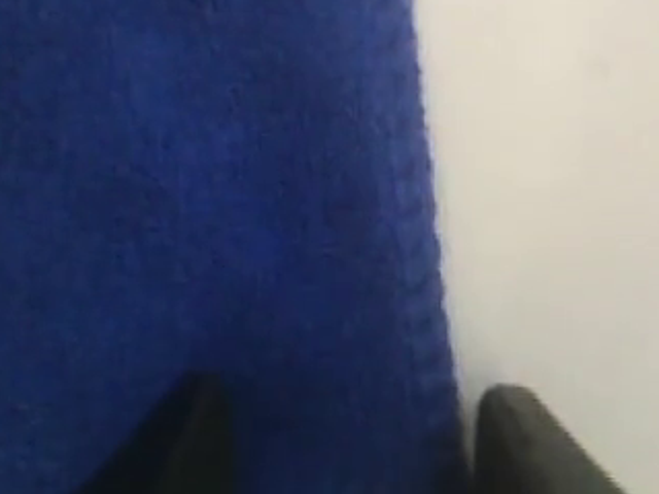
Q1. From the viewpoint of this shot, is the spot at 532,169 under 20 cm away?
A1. yes

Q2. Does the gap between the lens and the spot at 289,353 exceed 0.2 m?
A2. no

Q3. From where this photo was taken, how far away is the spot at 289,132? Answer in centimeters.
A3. 11.6 cm

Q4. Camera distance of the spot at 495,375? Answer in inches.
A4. 4.9 in

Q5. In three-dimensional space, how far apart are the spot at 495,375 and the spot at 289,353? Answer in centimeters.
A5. 2.5 cm

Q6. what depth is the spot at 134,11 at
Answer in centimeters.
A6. 11.3 cm

